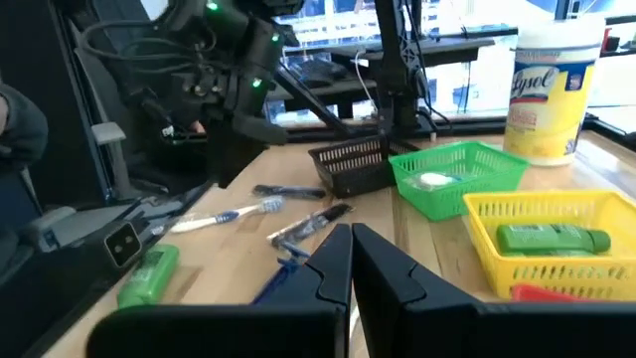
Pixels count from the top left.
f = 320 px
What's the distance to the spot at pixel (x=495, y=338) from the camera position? 0.036 meters
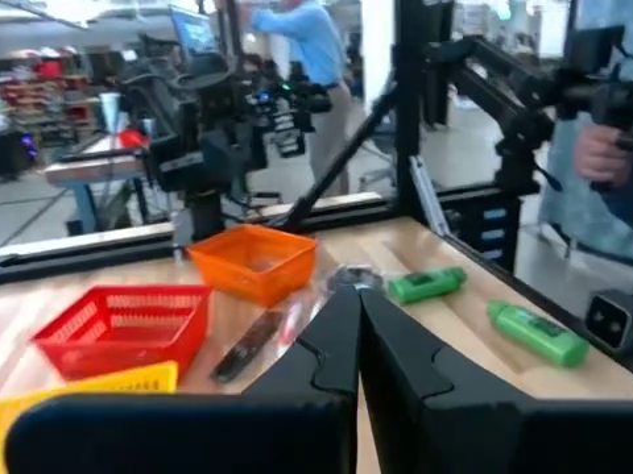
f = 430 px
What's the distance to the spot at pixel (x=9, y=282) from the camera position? 0.669 meters
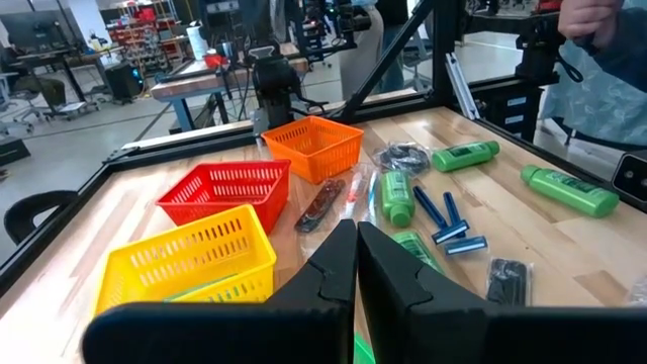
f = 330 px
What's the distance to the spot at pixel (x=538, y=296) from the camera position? 0.282 meters
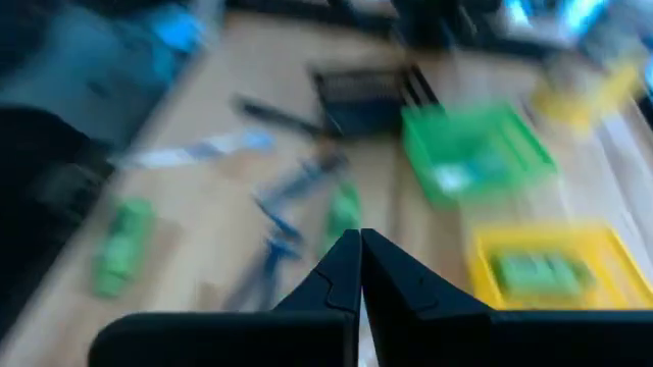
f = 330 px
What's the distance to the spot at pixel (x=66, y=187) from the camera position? 0.311 meters
